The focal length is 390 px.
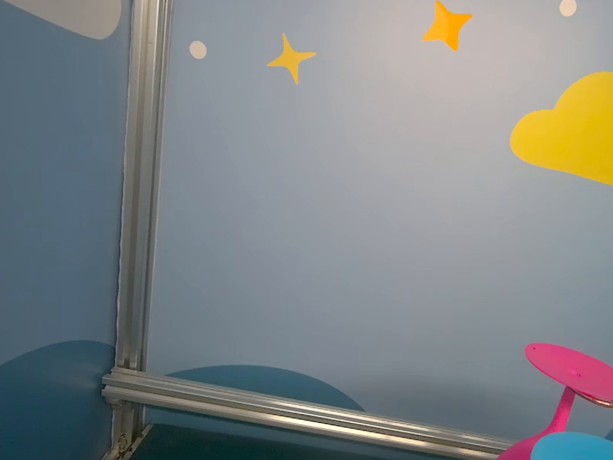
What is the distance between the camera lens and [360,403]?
60.6 cm

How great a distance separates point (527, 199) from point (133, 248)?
548 millimetres

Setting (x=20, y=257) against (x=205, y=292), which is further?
(x=205, y=292)

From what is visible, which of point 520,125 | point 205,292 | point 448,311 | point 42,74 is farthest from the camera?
point 205,292

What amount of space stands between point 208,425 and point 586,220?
628 mm

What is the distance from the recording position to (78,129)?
0.472 m

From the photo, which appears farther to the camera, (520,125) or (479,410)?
(479,410)

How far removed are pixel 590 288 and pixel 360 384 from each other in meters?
0.378

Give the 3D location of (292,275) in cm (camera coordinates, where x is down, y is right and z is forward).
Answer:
(6.6, -1.5, 58.1)

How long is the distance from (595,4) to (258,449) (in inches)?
28.88

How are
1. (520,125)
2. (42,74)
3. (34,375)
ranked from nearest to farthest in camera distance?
1. (42,74)
2. (34,375)
3. (520,125)

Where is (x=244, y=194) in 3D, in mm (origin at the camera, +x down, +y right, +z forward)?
(-41, -79, 568)

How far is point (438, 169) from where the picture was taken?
525 millimetres

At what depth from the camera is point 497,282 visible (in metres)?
0.542

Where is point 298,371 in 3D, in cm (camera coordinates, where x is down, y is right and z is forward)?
(20.8, -0.8, 60.9)

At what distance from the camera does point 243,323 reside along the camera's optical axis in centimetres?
60.5

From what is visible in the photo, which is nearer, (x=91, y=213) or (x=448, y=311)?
(x=91, y=213)

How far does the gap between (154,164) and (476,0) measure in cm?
45.8

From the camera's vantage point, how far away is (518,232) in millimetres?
525

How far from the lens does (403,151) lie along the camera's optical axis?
0.527 m

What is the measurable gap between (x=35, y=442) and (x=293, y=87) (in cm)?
48.6

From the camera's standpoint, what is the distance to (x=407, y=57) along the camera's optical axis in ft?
1.660

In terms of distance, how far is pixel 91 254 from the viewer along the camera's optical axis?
52.4cm
